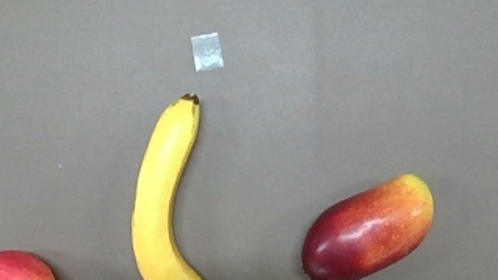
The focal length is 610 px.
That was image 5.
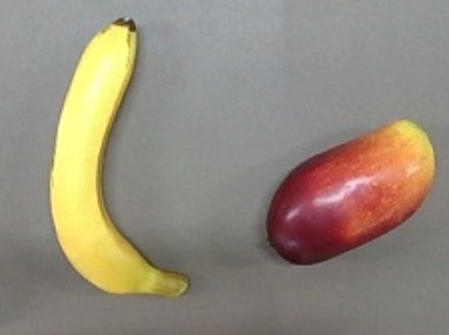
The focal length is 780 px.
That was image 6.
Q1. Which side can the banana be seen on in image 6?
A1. Left.

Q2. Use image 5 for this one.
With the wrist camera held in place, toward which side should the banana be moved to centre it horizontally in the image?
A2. Right.

